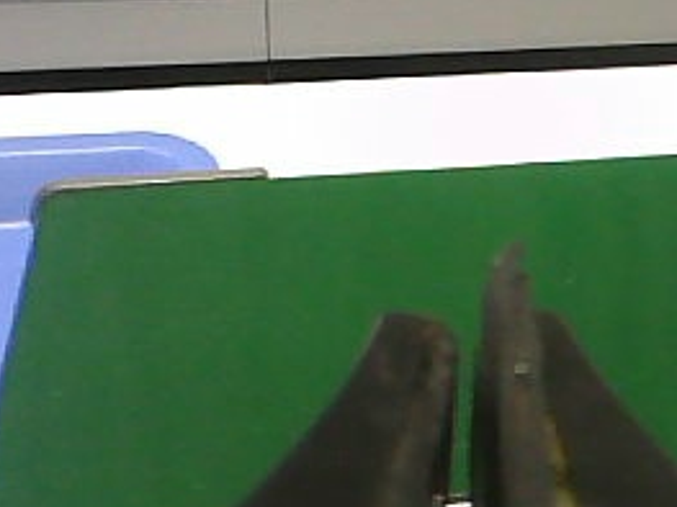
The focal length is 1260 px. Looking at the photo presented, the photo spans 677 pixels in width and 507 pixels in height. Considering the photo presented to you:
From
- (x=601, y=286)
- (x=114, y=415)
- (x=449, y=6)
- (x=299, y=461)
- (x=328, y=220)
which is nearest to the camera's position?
(x=299, y=461)

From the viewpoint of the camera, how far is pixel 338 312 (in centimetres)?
39.9

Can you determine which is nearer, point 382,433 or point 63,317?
point 382,433

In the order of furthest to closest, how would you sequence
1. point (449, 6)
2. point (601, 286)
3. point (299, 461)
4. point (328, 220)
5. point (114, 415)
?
point (449, 6), point (328, 220), point (601, 286), point (114, 415), point (299, 461)

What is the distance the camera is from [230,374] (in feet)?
1.250

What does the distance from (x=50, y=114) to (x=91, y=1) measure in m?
0.057

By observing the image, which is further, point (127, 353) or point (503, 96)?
point (503, 96)

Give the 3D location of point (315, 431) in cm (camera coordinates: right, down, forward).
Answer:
(-0.2, 1.3, 9.5)

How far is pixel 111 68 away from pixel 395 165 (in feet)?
0.509

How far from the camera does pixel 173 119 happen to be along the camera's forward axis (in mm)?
611

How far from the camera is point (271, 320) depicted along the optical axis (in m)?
0.399

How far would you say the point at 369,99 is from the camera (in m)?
0.621

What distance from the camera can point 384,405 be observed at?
98 millimetres

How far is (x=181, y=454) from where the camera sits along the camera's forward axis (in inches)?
14.10

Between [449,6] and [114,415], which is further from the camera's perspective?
[449,6]

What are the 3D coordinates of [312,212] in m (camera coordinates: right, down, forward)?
(-0.009, -0.014, 0.440)

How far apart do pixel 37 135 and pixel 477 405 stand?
45.6 centimetres

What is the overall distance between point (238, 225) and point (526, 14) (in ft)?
0.803

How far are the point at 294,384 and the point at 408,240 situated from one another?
73mm

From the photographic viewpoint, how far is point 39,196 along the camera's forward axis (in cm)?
45.0

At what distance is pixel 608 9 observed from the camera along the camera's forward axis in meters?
0.613

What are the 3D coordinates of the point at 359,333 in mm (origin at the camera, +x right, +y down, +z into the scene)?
(6, 24, 391)

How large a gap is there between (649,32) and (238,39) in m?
0.208
